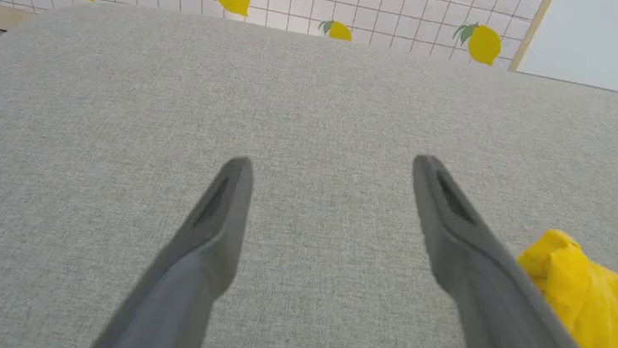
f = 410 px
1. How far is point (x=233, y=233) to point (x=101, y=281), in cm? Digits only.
13.7
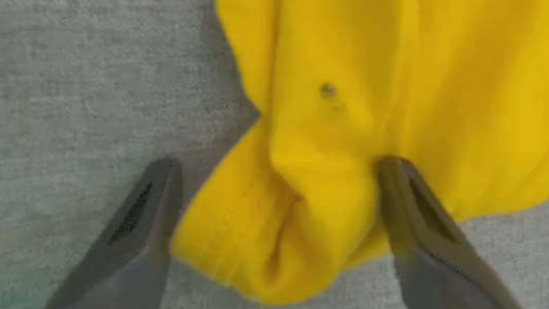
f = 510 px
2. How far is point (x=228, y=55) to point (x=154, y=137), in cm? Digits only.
2.1
